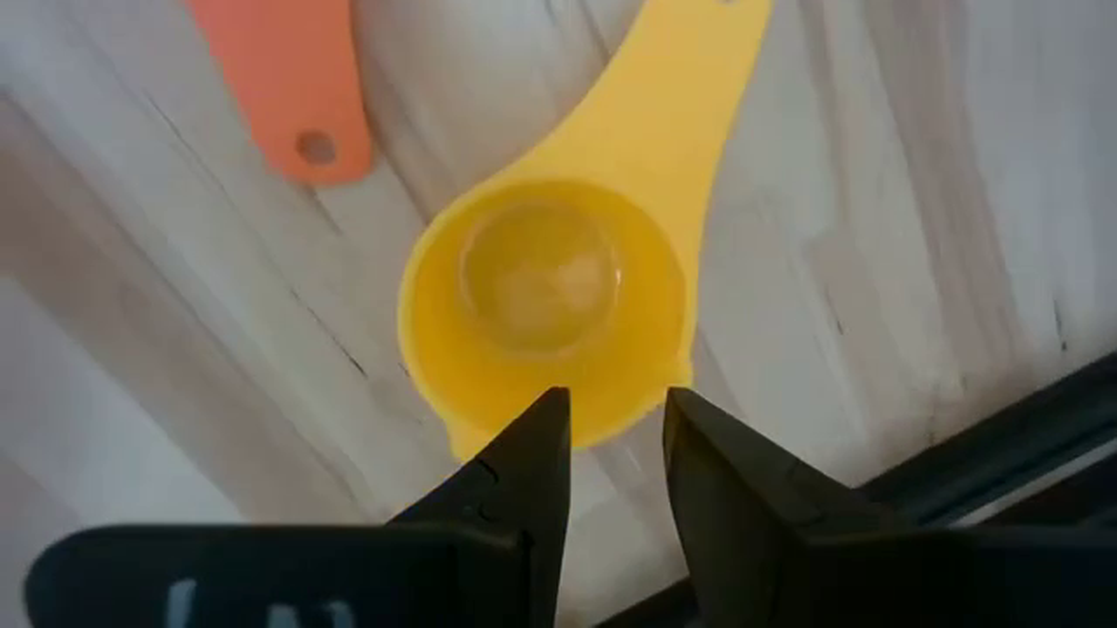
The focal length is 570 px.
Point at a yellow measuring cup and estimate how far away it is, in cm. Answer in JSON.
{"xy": [548, 293], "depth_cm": 18.2}
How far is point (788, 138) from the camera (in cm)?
18.4
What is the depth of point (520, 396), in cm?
16.5
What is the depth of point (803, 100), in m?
0.181
